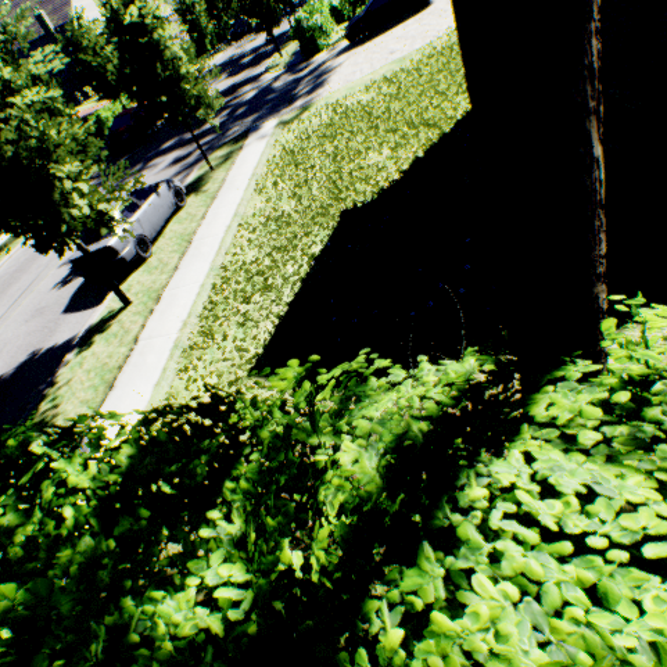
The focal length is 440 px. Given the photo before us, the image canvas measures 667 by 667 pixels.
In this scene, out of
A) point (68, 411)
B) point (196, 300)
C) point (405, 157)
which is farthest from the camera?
point (405, 157)

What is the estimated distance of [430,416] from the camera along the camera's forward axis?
8.02ft

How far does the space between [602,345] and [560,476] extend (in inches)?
40.8

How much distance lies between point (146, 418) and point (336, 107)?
631 inches

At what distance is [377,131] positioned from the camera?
42.5ft

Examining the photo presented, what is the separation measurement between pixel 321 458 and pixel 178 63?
609 inches

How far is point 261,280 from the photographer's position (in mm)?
9799

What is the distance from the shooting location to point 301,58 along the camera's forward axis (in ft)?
87.6

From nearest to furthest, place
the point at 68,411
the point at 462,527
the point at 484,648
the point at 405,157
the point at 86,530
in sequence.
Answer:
the point at 484,648 < the point at 462,527 < the point at 86,530 < the point at 68,411 < the point at 405,157

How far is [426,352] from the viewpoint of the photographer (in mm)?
6045

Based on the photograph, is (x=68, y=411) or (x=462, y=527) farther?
(x=68, y=411)

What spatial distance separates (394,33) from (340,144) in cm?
1117

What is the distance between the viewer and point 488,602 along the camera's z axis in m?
1.65

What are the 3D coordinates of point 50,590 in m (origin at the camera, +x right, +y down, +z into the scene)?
(-1.28, 1.15, 2.02)

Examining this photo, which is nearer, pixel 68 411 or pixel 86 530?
pixel 86 530

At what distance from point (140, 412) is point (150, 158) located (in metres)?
23.1

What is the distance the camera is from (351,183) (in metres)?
11.5

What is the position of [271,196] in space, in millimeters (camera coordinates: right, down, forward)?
(-1934, -4216, 13205)

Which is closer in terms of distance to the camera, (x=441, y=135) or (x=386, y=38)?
(x=441, y=135)

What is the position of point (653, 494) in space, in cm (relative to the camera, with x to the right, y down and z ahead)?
(133, 66, 196)

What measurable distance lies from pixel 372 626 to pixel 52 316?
13.9 metres

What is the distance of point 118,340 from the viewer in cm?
1009

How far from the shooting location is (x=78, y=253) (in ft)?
39.9
